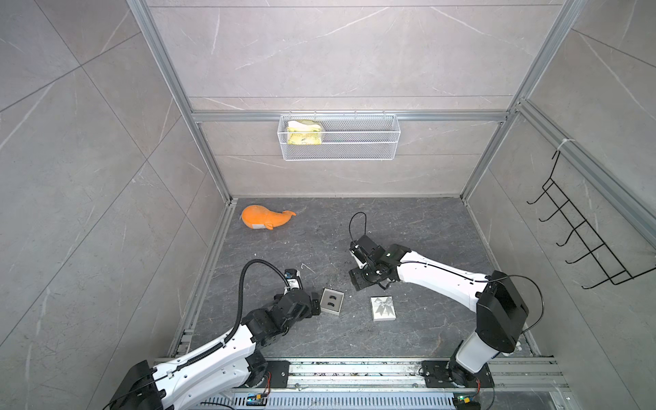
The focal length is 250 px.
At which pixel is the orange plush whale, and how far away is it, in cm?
(258, 217), 105.6 cm
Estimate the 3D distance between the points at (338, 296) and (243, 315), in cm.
33.9
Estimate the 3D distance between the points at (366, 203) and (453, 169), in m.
0.425
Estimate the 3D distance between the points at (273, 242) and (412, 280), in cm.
65.6
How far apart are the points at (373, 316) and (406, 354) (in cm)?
14.8
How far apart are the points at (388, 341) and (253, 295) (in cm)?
50.0
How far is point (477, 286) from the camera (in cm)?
47.2
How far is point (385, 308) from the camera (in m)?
0.847
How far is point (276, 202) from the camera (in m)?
1.212
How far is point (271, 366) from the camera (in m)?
0.760
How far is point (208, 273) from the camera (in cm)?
99.4
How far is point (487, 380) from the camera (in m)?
0.740
